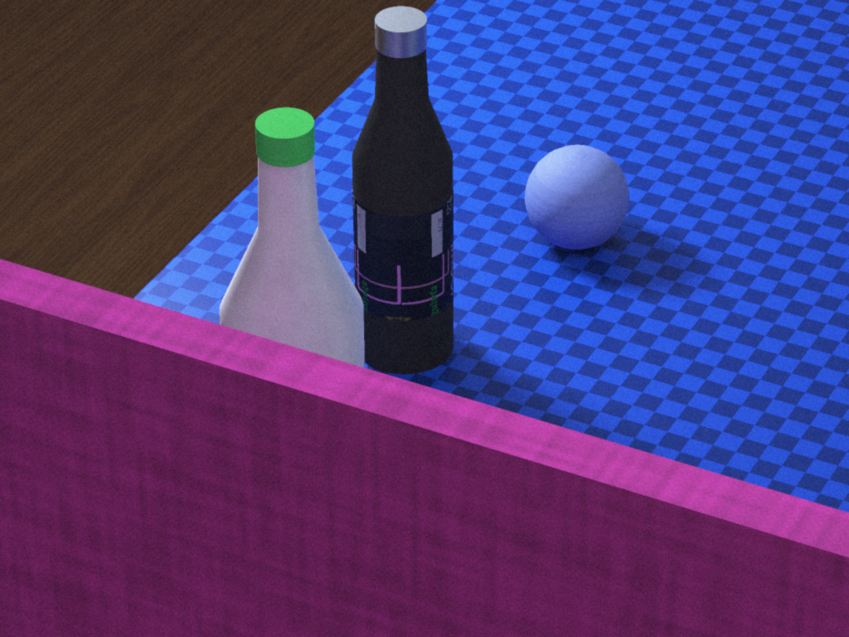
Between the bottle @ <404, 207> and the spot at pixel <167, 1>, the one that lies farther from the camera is the spot at pixel <167, 1>.
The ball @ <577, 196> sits 2.05 metres from the camera.
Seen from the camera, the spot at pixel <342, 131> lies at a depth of 2.22 metres.
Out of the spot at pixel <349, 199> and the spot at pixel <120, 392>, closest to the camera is the spot at pixel <120, 392>.
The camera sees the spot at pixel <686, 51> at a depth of 2.30 metres.
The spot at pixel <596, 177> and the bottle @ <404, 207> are 0.19 metres apart.
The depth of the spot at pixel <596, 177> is 2.06 metres.
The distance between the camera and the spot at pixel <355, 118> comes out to 2.23 metres.
